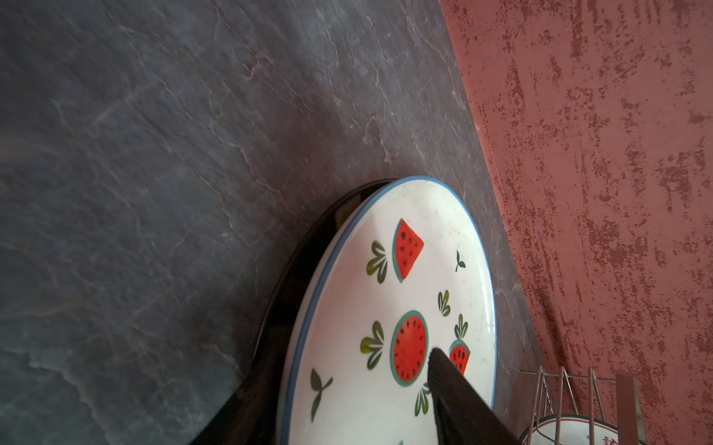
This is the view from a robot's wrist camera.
How far to go forward till I'm level with the white plate located at (350, 396)? Reply in plain English. 0.011 meters more.
Report the horizontal and vertical correction that brings the gripper in line with the white plate located at (350, 396). Reply in plain English. The move is 0.002 meters left and 0.039 meters down.
